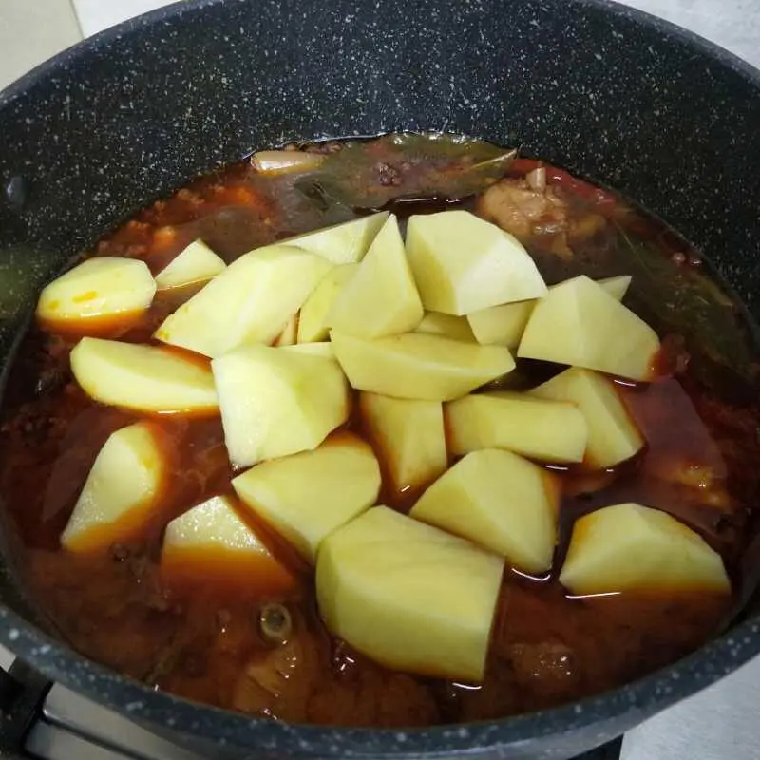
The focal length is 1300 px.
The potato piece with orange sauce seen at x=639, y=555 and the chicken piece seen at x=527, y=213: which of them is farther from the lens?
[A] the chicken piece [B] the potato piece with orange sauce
A

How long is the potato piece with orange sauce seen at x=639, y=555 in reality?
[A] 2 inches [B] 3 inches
A

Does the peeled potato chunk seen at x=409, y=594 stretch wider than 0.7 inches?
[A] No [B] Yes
B

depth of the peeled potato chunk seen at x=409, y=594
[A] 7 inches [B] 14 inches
B

